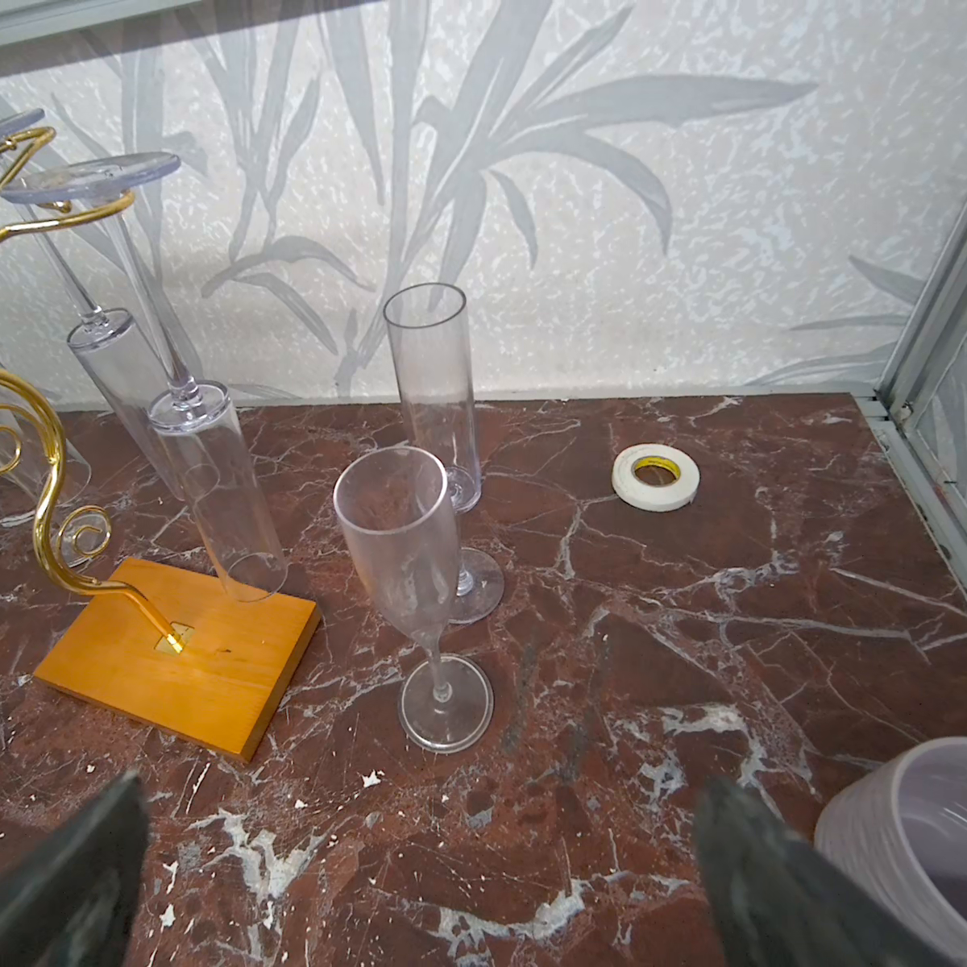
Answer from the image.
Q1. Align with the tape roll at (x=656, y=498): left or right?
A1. Right, judging by the image.

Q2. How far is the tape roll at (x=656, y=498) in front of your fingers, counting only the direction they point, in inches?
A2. 14.4 in or so.

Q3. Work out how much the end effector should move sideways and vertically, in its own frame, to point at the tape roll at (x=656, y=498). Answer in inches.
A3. The gripper should go 8.3 in to the right and 5.4 in down.

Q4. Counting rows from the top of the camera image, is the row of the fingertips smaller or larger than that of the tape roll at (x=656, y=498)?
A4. The row number is larger for the fingertips.

